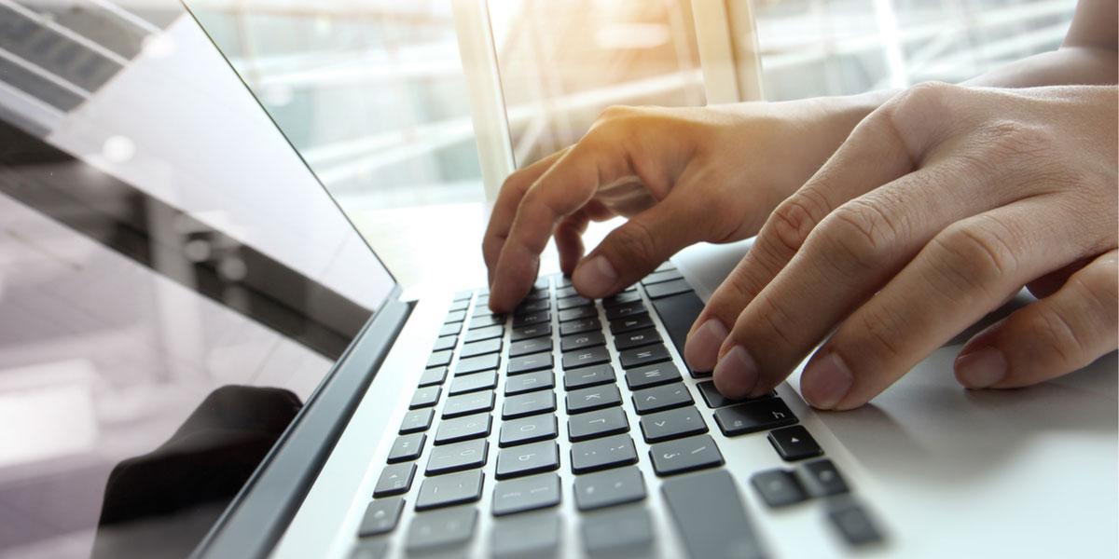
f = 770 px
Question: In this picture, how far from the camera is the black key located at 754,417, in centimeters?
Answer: Close to 16 cm.

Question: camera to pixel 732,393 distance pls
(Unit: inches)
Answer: The camera is 7 in from pixel 732,393.

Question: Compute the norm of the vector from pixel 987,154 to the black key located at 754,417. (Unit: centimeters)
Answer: That's roughly 8 cm.

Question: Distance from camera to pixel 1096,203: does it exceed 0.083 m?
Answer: yes

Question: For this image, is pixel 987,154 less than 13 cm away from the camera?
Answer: no

